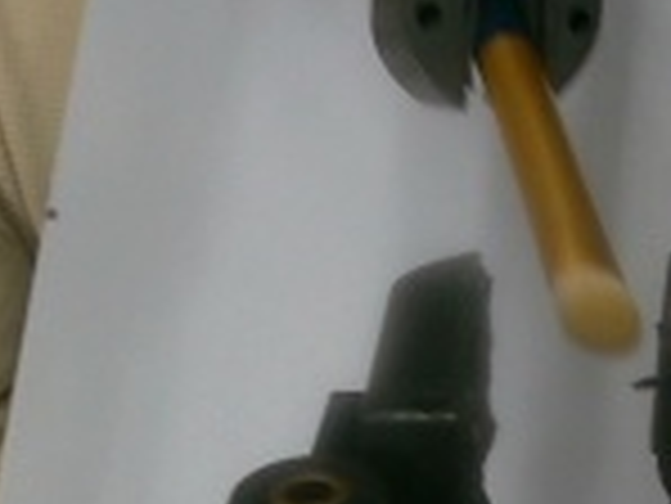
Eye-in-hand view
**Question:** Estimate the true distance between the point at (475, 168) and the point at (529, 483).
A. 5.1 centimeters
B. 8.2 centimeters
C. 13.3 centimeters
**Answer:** B. 8.2 centimeters

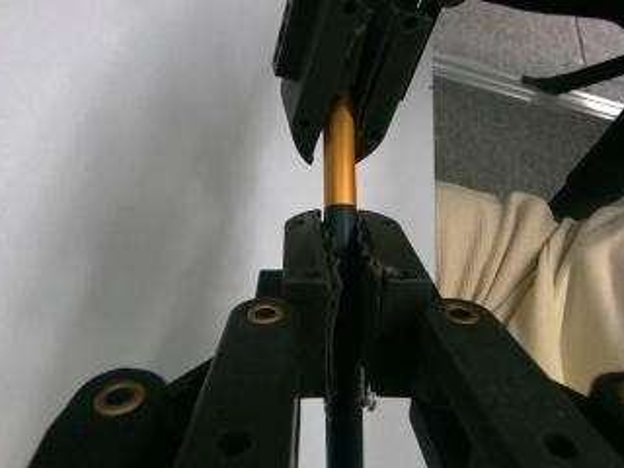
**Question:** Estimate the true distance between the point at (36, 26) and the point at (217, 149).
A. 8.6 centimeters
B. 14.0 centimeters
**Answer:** B. 14.0 centimeters

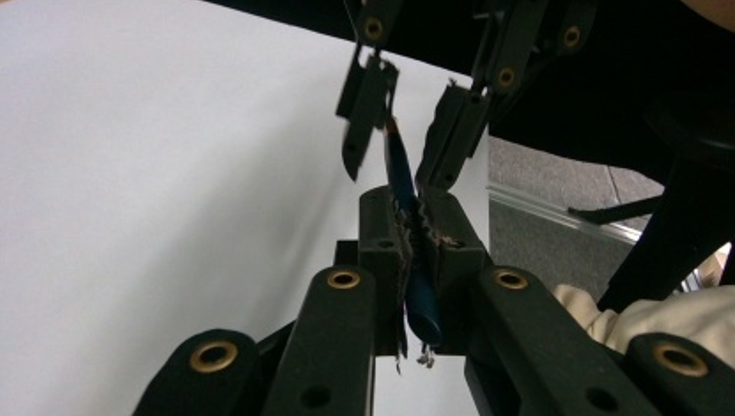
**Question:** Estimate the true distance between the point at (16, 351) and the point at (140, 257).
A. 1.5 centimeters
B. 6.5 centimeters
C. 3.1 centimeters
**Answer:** B. 6.5 centimeters

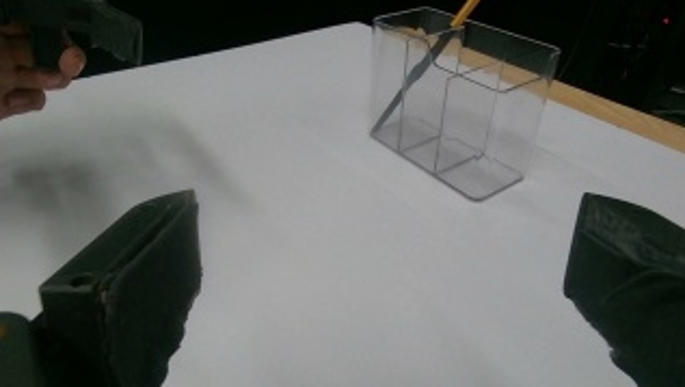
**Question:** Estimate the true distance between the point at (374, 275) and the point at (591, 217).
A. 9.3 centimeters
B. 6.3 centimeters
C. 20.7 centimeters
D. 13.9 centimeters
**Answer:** C. 20.7 centimeters

